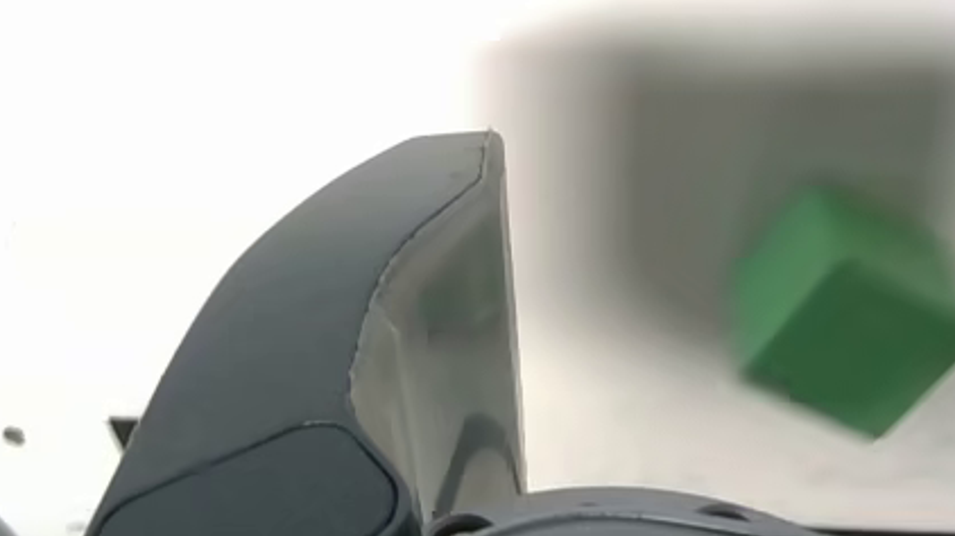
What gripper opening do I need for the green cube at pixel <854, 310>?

About 5.1 cm, judging by the image.

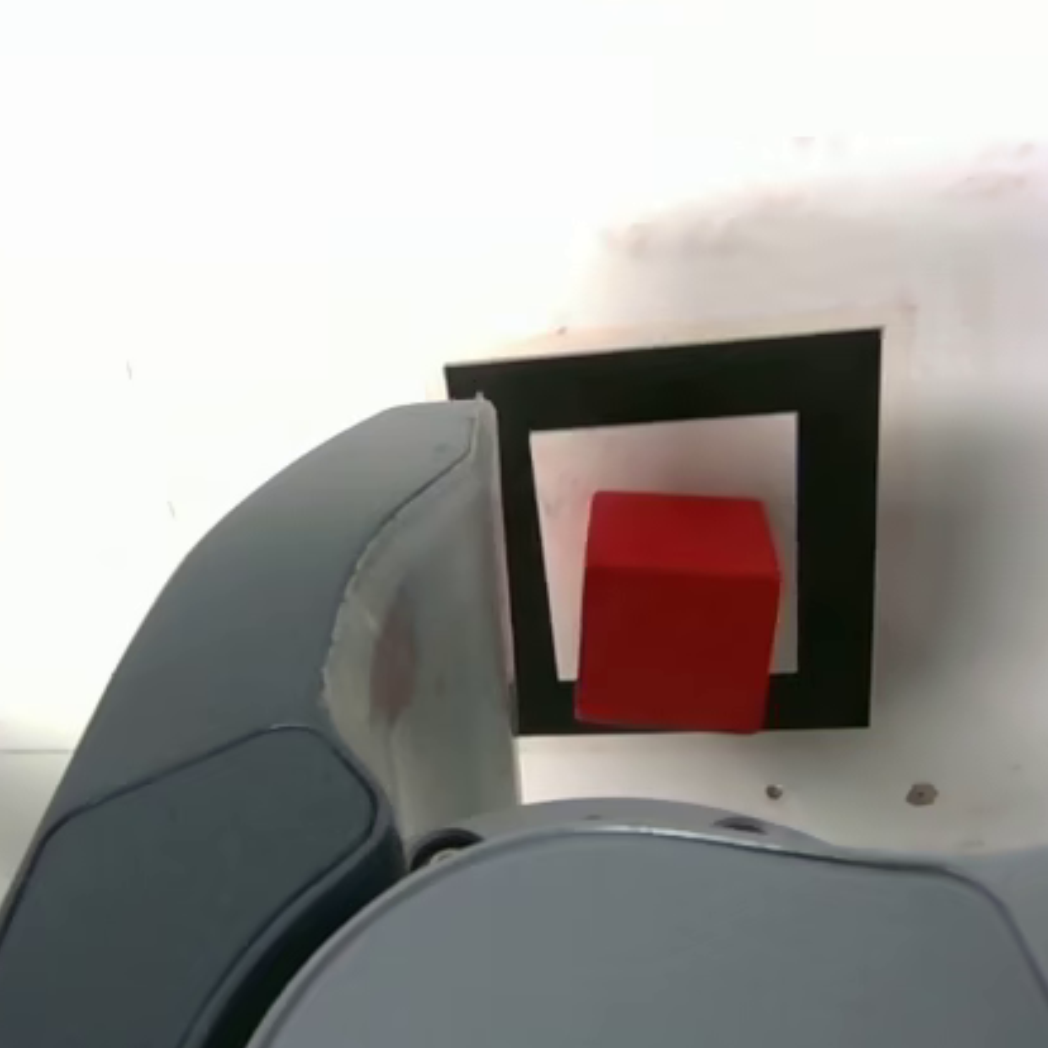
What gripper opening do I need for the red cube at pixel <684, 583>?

About 3.9 cm, judging by the image.

